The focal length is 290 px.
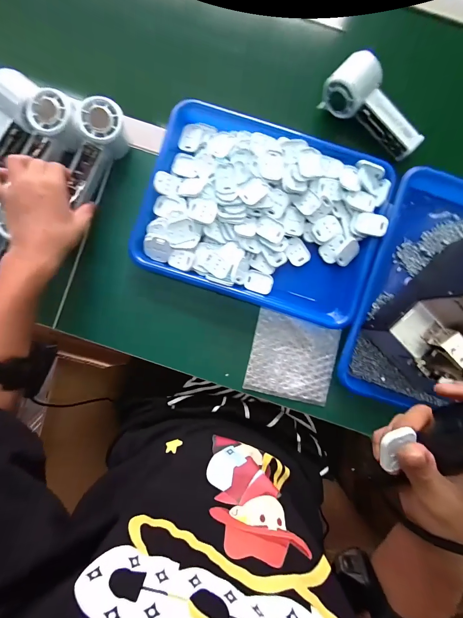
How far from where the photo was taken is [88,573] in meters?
0.210

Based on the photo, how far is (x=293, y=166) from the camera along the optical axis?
39.7cm

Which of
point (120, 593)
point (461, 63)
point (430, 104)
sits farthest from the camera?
point (430, 104)

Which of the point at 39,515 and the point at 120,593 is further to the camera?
the point at 39,515

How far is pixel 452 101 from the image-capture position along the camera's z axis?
2.664 feet

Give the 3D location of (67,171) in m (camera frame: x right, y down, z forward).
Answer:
(-0.217, -0.181, 0.380)

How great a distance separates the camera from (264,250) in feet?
1.369

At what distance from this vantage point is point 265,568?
0.259 meters

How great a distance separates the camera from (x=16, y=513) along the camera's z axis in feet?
0.716

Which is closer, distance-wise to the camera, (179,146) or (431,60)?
(179,146)

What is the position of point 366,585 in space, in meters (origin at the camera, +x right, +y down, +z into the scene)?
(0.136, 0.278, 0.289)

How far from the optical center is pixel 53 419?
0.448 metres

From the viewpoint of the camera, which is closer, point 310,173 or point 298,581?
point 298,581

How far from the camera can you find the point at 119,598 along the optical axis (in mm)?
198

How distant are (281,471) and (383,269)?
32.7 centimetres

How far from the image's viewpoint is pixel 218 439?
0.407 meters

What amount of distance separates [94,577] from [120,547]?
32 mm

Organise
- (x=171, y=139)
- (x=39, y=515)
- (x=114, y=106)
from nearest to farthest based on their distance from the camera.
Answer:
(x=39, y=515) < (x=114, y=106) < (x=171, y=139)

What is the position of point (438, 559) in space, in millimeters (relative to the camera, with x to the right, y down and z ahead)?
(193, 233, 268)

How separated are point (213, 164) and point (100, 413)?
0.437m

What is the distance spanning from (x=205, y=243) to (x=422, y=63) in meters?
0.930

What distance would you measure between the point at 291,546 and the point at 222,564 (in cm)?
8.1

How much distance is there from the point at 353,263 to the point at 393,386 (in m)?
0.189
